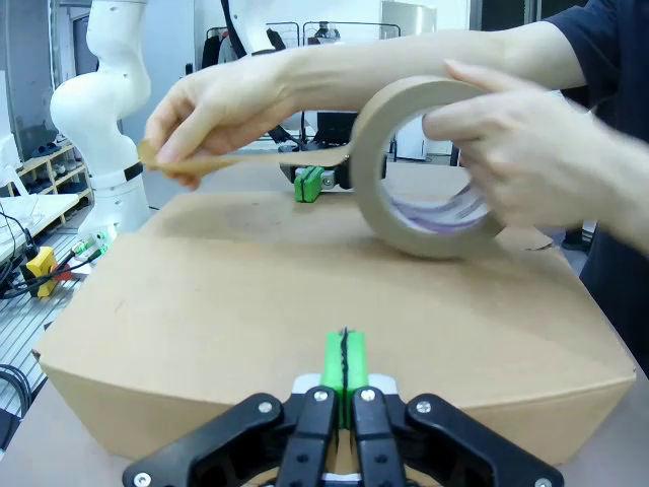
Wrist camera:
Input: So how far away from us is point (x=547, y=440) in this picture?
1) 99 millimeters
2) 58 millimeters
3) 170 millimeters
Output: 3) 170 millimeters
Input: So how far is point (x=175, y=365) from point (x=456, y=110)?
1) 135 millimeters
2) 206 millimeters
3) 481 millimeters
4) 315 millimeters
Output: 2) 206 millimeters
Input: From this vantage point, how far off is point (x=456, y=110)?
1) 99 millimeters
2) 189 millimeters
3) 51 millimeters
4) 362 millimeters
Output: 2) 189 millimeters
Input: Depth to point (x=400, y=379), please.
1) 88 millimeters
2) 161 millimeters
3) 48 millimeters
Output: 2) 161 millimeters
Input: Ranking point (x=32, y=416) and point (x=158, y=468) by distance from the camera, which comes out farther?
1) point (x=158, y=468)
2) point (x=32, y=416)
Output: 2) point (x=32, y=416)
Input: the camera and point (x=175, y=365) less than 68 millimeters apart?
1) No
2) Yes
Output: 1) No
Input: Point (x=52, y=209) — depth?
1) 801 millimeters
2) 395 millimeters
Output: 1) 801 millimeters
